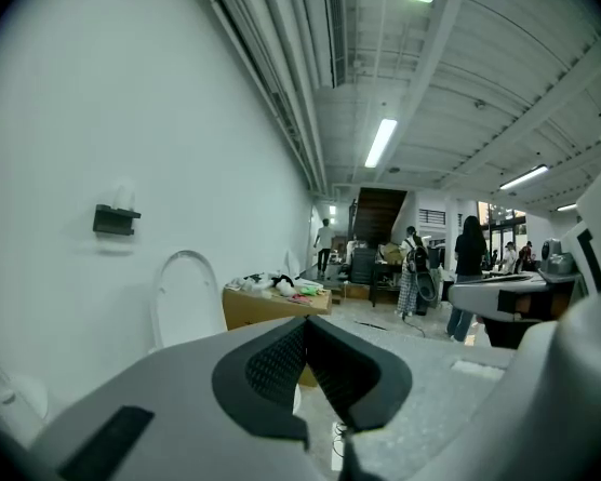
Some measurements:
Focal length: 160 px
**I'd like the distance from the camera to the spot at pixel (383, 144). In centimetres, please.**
~199.1 centimetres

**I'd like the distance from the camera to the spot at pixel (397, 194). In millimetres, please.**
~4036 millimetres

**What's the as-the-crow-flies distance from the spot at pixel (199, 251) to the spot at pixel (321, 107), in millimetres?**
~2335 millimetres

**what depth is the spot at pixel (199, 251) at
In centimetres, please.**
~98.5 centimetres

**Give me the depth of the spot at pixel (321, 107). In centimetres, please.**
~187.5 centimetres

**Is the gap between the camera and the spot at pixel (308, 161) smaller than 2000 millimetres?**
nope

